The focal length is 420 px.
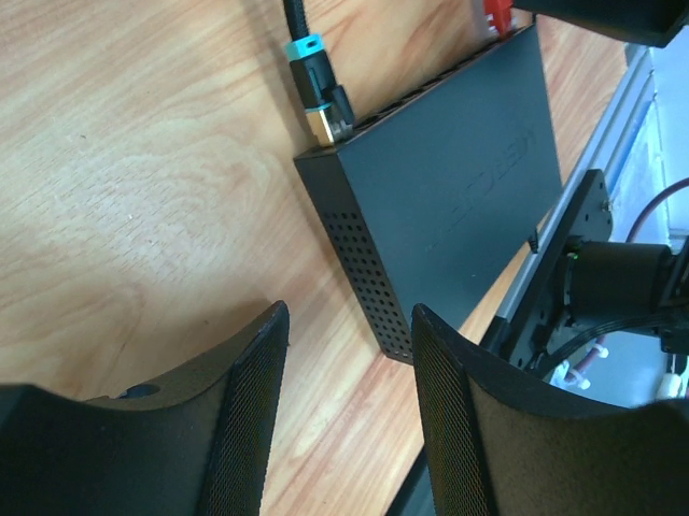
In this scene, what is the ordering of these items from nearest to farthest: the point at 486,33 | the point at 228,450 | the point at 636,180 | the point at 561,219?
1. the point at 228,450
2. the point at 486,33
3. the point at 561,219
4. the point at 636,180

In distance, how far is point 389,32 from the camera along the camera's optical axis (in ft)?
0.59

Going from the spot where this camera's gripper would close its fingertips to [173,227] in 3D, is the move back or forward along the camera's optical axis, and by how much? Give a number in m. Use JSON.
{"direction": "back", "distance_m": 0.023}

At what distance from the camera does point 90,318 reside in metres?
0.11

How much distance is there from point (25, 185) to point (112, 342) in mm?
46

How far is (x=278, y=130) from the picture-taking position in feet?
0.48

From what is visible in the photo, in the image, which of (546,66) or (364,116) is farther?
(546,66)

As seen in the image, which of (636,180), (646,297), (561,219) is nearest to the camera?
(646,297)

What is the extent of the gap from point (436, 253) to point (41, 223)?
13.4 centimetres

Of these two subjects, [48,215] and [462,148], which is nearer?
[48,215]

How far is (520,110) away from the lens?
215mm

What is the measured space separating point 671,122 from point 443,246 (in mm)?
478

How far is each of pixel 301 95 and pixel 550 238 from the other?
239 mm

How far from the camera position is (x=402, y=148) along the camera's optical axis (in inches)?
6.17

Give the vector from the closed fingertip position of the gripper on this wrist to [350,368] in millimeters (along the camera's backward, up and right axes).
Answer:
(-32, -26, 1)

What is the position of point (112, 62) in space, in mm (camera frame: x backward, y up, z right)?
(-111, 53, -64)

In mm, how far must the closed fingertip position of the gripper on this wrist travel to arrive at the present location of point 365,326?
38

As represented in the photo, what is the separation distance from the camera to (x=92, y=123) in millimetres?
109

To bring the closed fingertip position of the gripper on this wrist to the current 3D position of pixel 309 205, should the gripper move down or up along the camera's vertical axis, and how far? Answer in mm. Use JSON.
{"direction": "up", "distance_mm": 41}

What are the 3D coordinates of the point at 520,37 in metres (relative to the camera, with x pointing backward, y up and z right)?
(-0.210, 0.113, 0.085)

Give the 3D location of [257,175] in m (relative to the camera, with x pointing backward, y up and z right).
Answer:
(-0.144, 0.029, -0.032)

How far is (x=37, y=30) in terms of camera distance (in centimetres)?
10.0

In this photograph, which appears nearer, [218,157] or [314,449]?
[218,157]

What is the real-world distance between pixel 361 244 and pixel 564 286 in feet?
0.65

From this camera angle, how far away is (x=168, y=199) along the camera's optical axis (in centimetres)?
12.4

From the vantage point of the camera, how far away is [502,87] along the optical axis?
0.662 feet

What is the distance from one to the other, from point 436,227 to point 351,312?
5.0cm
